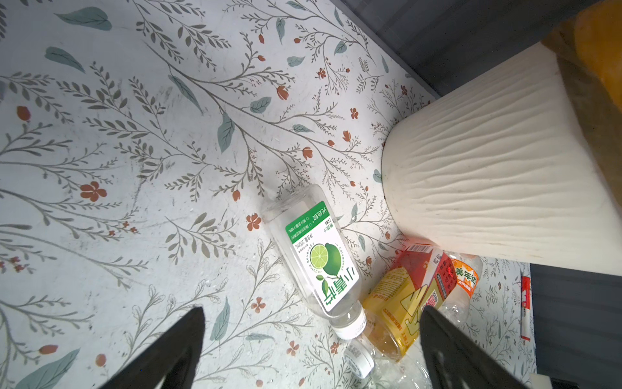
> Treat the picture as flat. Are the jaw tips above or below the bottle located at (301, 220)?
The jaw tips appear below the bottle located at (301, 220) in the picture.
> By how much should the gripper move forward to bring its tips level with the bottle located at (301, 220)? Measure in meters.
Looking down the gripper's axis, the fingertips are behind the bottle located at (301, 220) by 0.120 meters.
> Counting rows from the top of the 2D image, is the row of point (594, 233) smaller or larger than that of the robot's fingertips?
The row number is smaller for point (594, 233).
